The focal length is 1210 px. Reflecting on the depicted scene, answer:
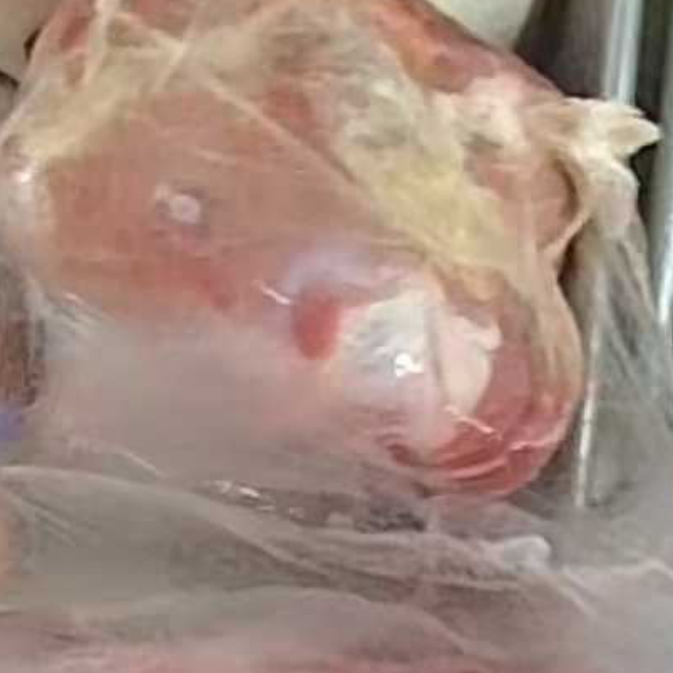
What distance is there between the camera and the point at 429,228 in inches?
24.85

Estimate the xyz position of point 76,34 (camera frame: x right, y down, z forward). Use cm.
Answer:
(-13.1, -15.2, 61.6)

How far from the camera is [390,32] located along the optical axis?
0.678 meters

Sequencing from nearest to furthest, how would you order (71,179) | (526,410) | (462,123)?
(71,179) → (526,410) → (462,123)

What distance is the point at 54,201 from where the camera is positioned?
56.5cm

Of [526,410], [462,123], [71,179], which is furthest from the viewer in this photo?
[462,123]

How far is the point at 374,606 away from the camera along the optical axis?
2.085ft

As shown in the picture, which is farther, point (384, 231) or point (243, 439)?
point (243, 439)

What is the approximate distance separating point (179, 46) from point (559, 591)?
12.94 inches

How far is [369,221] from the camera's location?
0.615 metres

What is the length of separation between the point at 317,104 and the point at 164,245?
122 millimetres

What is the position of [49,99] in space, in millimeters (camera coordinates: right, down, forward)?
(-138, -113, 585)

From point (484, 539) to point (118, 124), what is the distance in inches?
10.73

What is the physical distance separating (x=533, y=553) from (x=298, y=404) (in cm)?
14.1

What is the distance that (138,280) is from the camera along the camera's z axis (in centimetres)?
58.7

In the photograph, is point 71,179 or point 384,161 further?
point 384,161

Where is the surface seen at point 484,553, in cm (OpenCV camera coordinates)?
(7.5, 11.0, 60.9)

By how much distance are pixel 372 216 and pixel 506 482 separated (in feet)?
0.513

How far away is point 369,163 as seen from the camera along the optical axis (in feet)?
2.056

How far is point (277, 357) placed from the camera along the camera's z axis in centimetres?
59.4

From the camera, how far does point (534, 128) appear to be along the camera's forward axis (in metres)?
0.699

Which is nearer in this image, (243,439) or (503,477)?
(503,477)

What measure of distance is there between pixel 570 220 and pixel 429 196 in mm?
100
